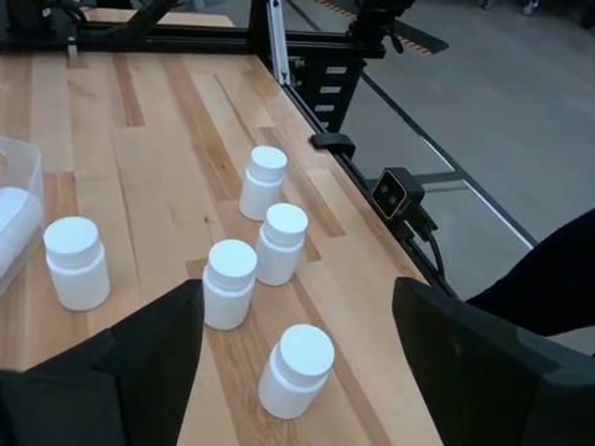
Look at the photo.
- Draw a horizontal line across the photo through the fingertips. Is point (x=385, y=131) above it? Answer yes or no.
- Yes.
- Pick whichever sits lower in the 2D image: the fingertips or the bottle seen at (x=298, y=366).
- The bottle seen at (x=298, y=366).
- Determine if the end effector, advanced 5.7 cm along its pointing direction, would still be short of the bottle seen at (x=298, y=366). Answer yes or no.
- Yes.
